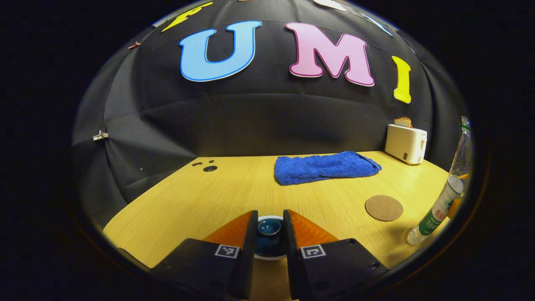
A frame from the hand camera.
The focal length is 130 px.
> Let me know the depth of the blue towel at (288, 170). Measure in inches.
14.8
